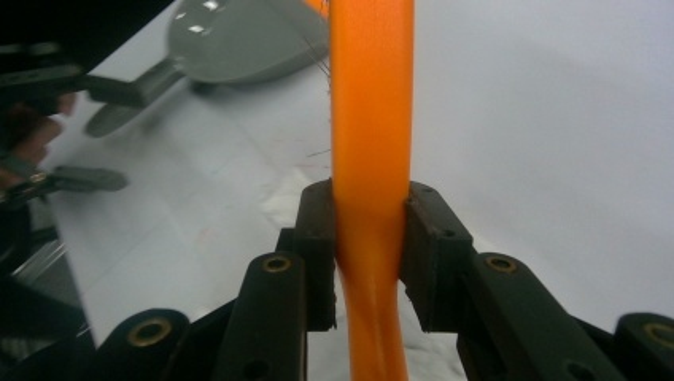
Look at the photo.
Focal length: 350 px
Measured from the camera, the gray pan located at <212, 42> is 35.8 cm away.
